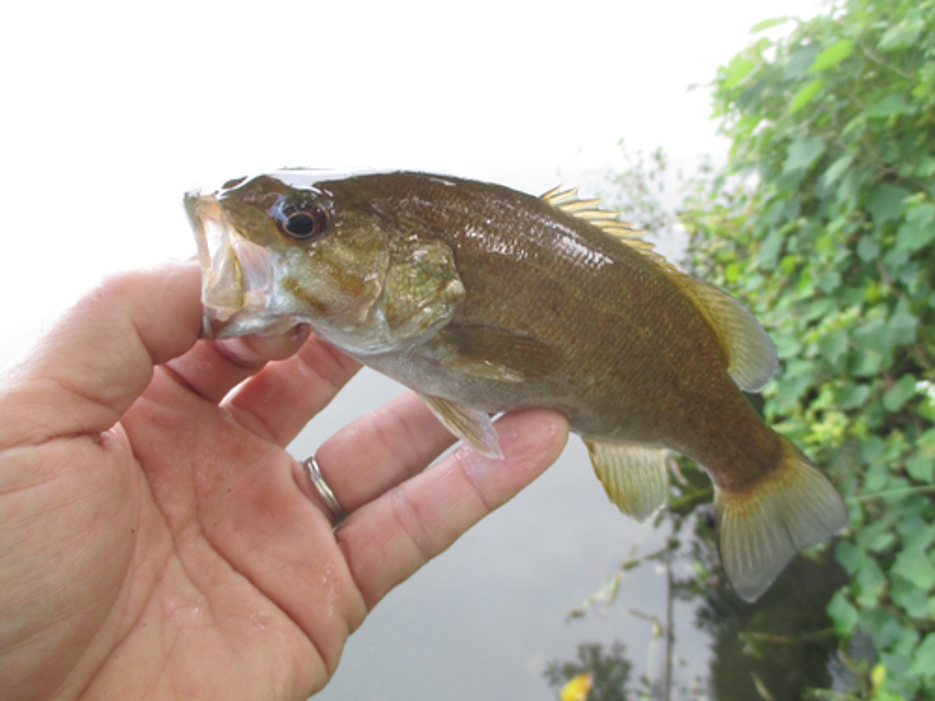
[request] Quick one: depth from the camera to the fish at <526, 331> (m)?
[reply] 0.155 m
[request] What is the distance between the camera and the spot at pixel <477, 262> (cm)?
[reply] 15.3 cm
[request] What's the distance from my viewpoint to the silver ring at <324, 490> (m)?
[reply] 0.177 m
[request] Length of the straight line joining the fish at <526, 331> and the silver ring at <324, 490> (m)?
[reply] 0.071 m
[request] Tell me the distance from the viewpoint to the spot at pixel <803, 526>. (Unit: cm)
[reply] 16.5 cm
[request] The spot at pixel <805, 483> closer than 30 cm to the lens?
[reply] Yes
